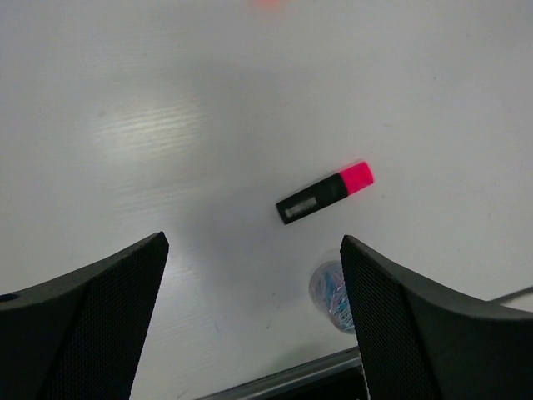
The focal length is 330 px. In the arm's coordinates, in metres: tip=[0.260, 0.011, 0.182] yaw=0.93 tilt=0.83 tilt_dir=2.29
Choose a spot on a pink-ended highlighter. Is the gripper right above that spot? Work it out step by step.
Pink-ended highlighter: at (354, 178)
Where the gripper would land: (221, 206)
Offset right in the image ~ 0.135 m
Offset up in the image ~ 0.028 m
Image right, in the arm's axes = (cos(yaw), sin(yaw)) = (cos(0.93), sin(0.93)) = (0.598, 0.802)
Image up, in the arm's axes = (-sin(yaw), cos(yaw)) = (-0.802, 0.598)
Move = offset right * image right + offset up * image up = 0.135 * (0.598, 0.802) + 0.028 * (-0.802, 0.598) = (0.058, 0.125) m
Goal = tip + move = (0.260, 0.011) + (0.058, 0.125) = (0.318, 0.136) m
Length of the move = sqrt(0.058**2 + 0.125**2) = 0.138 m
Lined up (within 0.02 m)? 0.138 >= 0.02, so no
